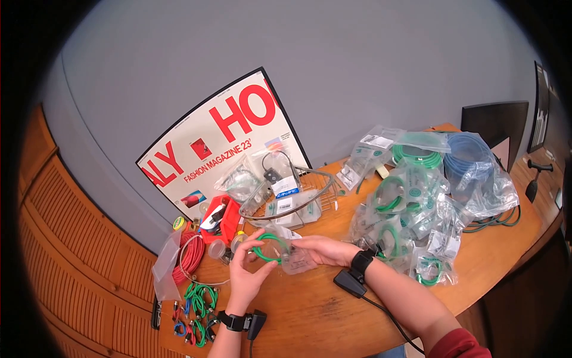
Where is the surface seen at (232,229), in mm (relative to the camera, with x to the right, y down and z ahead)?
(-215, 100, 574)

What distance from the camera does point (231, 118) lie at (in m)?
0.477

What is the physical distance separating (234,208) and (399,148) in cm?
55.9

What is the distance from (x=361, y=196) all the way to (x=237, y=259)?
14.68 inches

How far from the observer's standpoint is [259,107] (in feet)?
1.531

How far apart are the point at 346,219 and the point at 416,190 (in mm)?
219

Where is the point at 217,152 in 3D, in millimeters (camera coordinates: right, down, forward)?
(-260, -152, 543)

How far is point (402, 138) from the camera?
0.449 meters

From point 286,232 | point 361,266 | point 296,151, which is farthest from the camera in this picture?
point 296,151

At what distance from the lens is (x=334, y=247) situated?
1.179ft

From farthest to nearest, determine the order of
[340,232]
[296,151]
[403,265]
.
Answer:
[296,151] > [340,232] > [403,265]

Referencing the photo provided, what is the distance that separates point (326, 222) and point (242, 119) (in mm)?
380

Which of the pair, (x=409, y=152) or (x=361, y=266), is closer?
(x=361, y=266)

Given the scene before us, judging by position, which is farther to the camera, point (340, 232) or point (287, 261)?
point (340, 232)

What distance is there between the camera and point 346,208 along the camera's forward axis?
49.3 centimetres

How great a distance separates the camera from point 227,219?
1.820 ft

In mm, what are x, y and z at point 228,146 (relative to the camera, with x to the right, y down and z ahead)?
(-221, -167, 535)

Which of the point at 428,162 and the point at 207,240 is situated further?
the point at 207,240

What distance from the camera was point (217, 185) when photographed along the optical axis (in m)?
0.535

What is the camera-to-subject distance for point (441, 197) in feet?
0.933

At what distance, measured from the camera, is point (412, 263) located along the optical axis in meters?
0.296

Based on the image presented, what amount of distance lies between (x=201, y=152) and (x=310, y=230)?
1.395ft

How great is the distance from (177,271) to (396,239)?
648 mm
